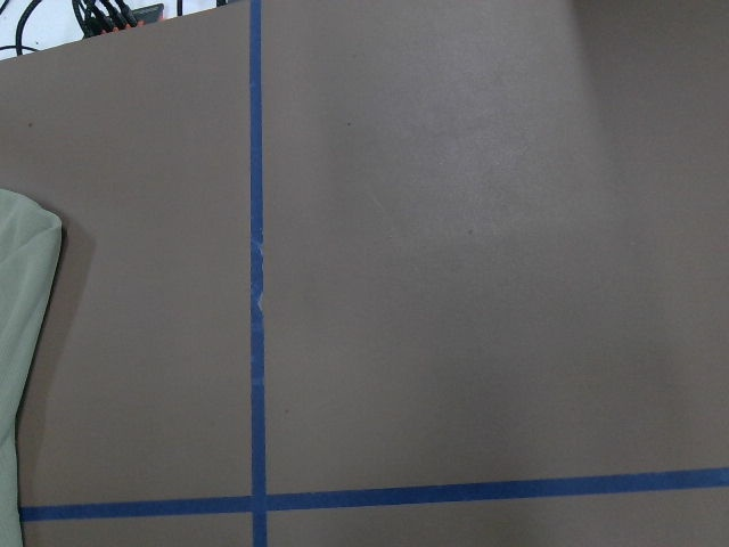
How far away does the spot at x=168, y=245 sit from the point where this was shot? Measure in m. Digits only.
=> 0.409
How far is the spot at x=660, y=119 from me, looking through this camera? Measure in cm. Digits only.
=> 35.3
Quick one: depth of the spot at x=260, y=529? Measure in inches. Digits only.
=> 13.4
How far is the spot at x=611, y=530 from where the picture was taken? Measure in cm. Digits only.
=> 30.0
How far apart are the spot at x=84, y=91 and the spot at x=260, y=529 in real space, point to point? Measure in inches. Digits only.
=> 15.5
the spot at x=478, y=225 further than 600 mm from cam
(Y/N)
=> N
